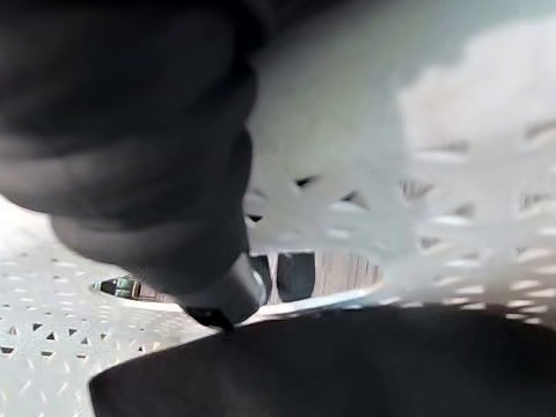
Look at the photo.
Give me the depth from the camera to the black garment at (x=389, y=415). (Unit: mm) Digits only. 102
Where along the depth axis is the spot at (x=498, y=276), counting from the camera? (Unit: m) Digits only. 0.097
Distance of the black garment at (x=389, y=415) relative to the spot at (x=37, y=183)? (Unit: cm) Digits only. 10.9
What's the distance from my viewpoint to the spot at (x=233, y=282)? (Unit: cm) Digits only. 9.2
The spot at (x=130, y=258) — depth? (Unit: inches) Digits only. 2.7
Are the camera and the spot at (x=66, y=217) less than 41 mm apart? no
